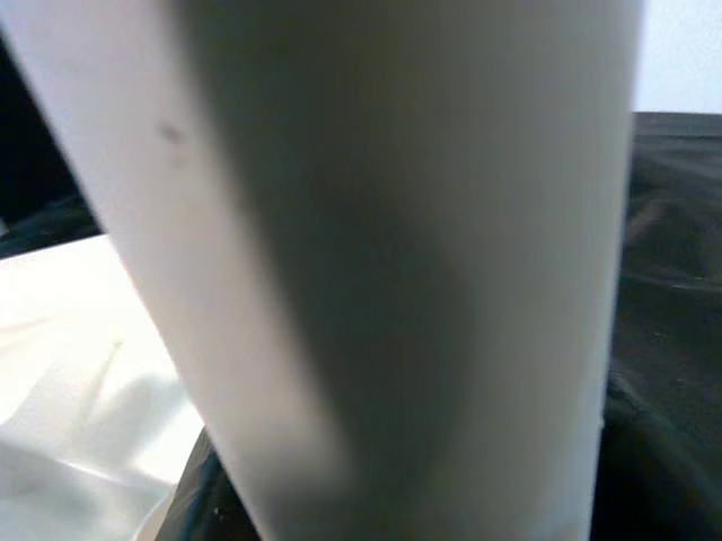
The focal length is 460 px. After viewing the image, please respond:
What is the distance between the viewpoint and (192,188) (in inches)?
1.74

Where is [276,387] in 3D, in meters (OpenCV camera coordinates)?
(-0.009, 0.013, 0.049)

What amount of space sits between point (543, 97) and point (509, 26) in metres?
0.01

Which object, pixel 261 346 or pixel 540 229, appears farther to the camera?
pixel 540 229

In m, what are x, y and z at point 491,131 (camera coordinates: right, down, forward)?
(0.012, -0.012, 0.041)

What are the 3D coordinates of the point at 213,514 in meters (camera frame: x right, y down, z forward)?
(-0.018, 0.030, 0.055)

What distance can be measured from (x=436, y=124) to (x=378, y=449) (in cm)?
3.4

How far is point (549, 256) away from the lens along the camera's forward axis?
0.07 meters

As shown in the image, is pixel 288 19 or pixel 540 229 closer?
pixel 288 19

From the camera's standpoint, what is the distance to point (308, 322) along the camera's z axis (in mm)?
44

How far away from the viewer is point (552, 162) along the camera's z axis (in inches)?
2.70

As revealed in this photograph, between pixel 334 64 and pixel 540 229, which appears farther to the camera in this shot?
pixel 540 229

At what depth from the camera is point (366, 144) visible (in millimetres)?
37

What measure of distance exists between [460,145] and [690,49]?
0.43m

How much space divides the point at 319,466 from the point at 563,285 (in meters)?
0.05

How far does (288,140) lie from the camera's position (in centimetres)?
3.8

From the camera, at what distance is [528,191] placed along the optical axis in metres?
0.05

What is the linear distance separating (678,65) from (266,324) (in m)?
0.44

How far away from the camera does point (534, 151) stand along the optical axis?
0.169 feet

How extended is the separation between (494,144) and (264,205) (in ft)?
0.07

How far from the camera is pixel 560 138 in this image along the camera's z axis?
7.5 centimetres
